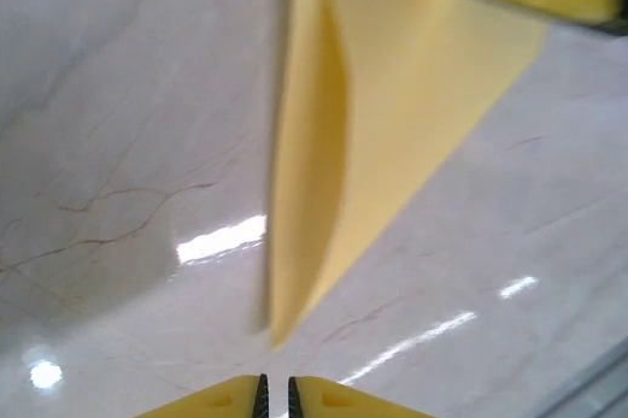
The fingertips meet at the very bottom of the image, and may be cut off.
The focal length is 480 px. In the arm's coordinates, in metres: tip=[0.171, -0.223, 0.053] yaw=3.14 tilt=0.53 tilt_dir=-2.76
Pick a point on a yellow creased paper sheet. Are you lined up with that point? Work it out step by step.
Yellow creased paper sheet: at (399, 59)
Going straight down, the gripper lands at: (202, 315)
Offset right in the picture ≈ 0.063 m
Offset up in the picture ≈ 0.067 m
Picture right, in the arm's axes = (cos(yaw), sin(yaw)) = (cos(3.14), sin(3.14)) = (-1.000, 0.002)
Picture up, in the arm's axes = (-sin(yaw), cos(yaw)) = (-0.002, -1.000)
Move = offset right * picture right + offset up * picture up = 0.063 * (-1.000, 0.002) + 0.067 * (-0.002, -1.000) = (-0.063, -0.067) m
New position = tip + move = (0.171, -0.223) + (-0.063, -0.067) = (0.108, -0.290) m
Length of the move = sqrt((-0.063)^2 + (-0.067)^2) = 0.092 m
Lined up (within 0.02 m)? 0.092 >= 0.02, so no
